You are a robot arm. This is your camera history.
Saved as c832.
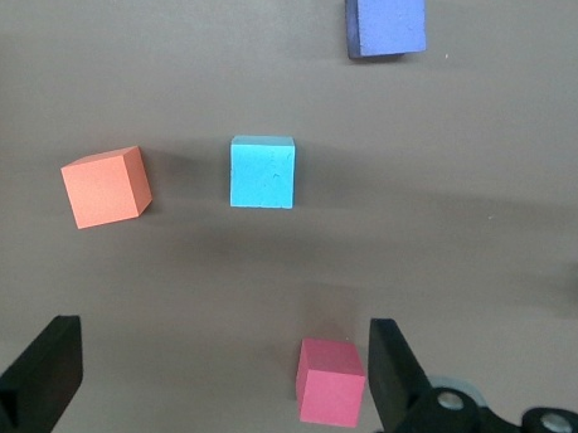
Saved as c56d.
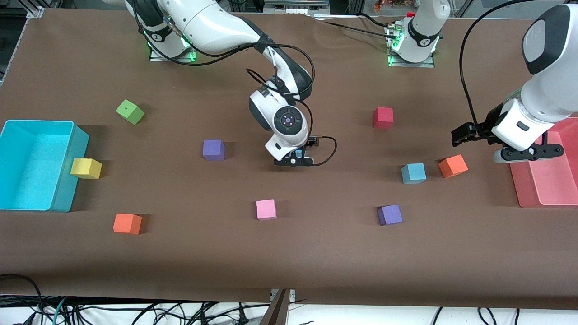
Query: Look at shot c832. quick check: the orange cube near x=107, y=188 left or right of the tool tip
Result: Left.
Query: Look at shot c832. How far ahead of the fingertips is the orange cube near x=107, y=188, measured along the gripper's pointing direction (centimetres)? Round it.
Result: 28 centimetres.
